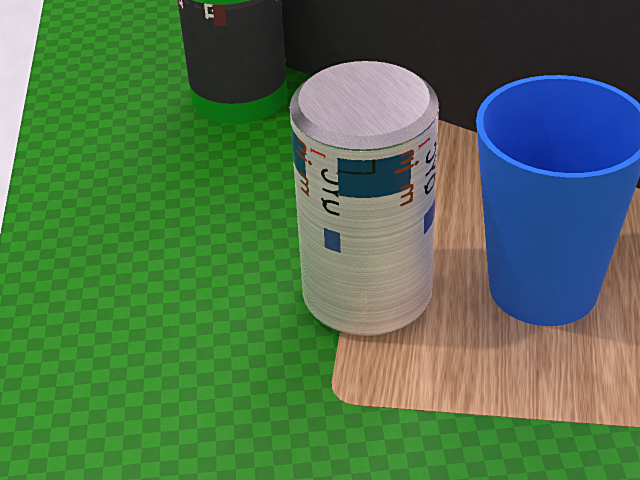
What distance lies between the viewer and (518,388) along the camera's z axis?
1.746 ft

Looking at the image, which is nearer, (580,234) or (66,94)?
(580,234)

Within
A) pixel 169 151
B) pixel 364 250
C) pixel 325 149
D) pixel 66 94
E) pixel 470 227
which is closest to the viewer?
pixel 325 149

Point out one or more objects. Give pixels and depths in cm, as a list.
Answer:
- cup [549,211]: 50.2 cm

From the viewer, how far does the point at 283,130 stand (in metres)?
0.694

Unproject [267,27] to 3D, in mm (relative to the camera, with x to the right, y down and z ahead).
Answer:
(-31, -125, 667)

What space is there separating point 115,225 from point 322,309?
14.5 cm

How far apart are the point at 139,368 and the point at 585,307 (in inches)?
8.67

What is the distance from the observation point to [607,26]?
589mm

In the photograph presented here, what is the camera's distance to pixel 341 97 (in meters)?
0.502

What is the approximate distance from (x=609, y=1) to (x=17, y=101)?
5.802ft

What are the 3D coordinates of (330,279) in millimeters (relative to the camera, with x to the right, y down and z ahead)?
(5, 19, 537)

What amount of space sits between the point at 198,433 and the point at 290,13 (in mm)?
304

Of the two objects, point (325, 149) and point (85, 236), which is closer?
point (325, 149)

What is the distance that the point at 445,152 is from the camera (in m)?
0.670

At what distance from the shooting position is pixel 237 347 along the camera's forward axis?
560 millimetres

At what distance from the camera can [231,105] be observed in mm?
692

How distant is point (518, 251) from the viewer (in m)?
0.529
